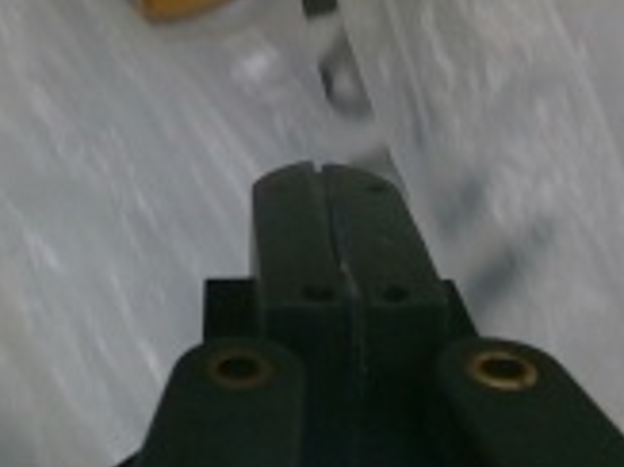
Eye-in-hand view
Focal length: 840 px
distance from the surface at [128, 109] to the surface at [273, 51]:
3.4 cm
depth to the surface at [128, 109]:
17.9 cm
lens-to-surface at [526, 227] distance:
17.5 cm
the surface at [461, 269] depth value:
17.2 cm
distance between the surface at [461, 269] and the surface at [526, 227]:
1.7 cm
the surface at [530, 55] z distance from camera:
18.6 cm
